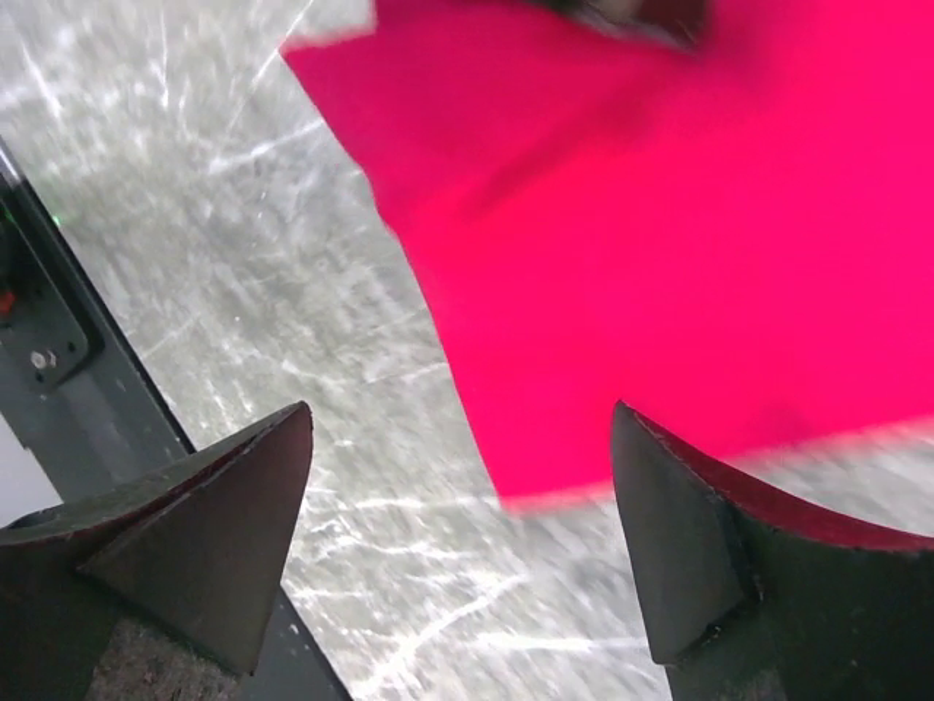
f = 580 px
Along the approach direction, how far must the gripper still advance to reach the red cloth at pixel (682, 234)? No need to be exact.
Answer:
10 centimeters
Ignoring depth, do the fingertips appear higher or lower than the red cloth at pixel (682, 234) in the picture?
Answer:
lower
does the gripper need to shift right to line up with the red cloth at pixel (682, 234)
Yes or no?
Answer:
yes
